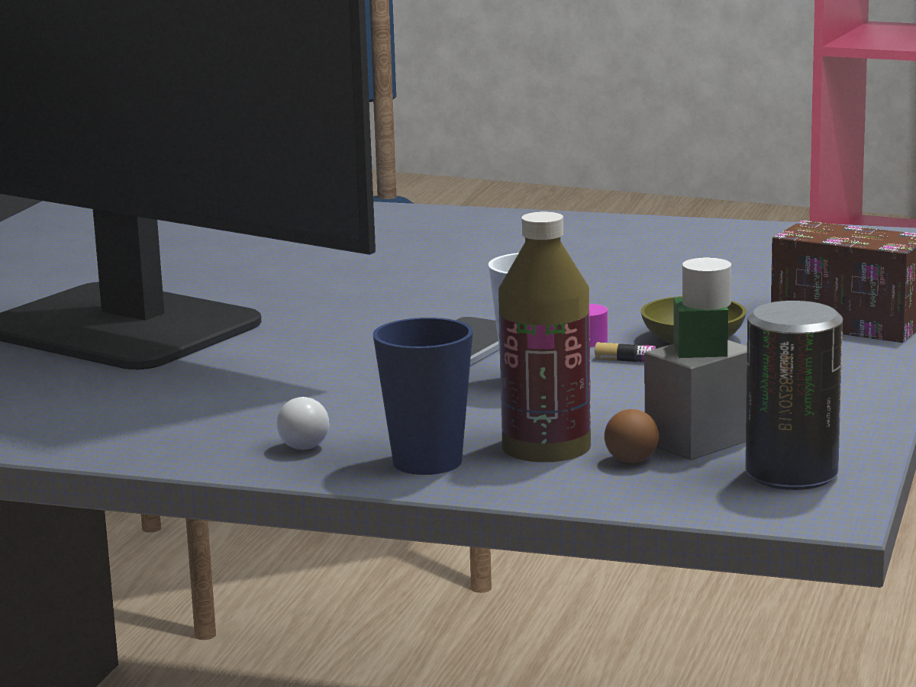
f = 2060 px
Seen from the camera, which is farther off, the point at (233, 337) or the block at pixel (696, 400)?
1) the block at pixel (696, 400) 2) the point at (233, 337)

2)

Seen from the camera, which is farther off, the ball at pixel (302, 423) or the point at (101, 105)?
1) the ball at pixel (302, 423) 2) the point at (101, 105)

2)

Seen from the camera, which is farther off, the can at pixel (793, 394) or the point at (308, 53)?
1) the can at pixel (793, 394) 2) the point at (308, 53)

2)

Seen from the camera, which is farther off, the point at (769, 24) or the point at (239, 332)?
1) the point at (239, 332) 2) the point at (769, 24)

2)

Seen from the camera, which is farther off, the point at (20, 650) or the point at (325, 214)?
1) the point at (20, 650) 2) the point at (325, 214)

1)

What's the as-the-crow-flies distance from the ball at pixel (302, 423) to the point at (20, 650)? Roughly is fine.

3 feet.

